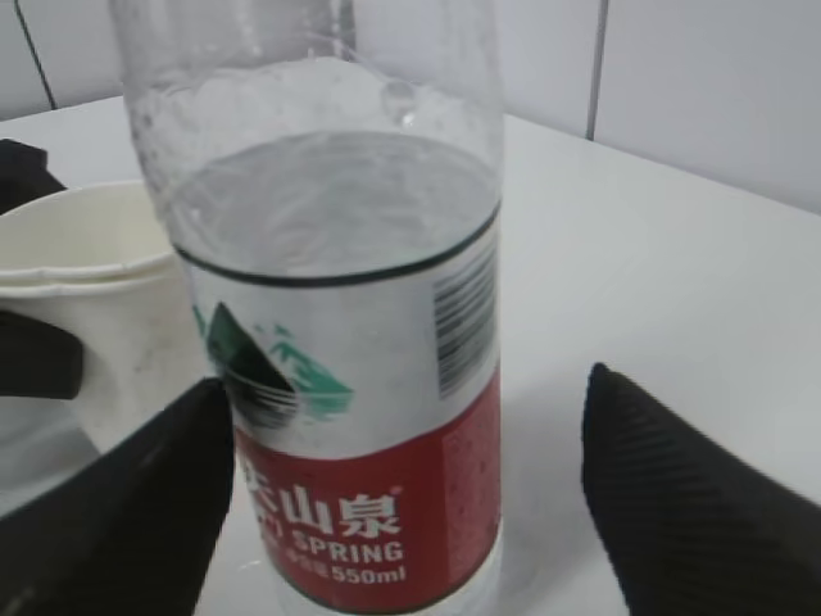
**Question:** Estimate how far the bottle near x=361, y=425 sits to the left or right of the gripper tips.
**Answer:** left 0.8cm

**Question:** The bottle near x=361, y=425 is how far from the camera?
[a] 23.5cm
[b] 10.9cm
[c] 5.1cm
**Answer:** [b]

